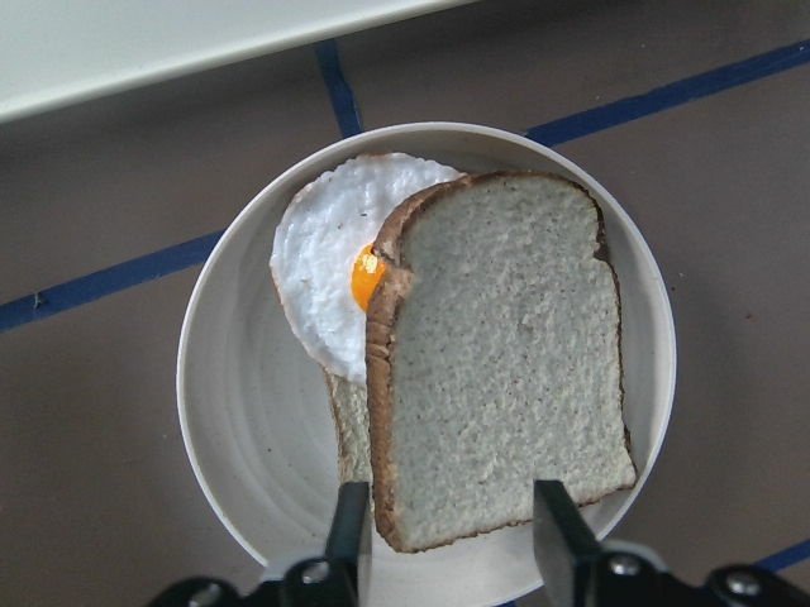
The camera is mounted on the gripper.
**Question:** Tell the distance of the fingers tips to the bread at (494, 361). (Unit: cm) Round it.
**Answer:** 7

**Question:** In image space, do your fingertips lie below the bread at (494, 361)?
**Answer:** yes

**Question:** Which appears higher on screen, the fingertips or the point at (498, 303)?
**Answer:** the point at (498, 303)

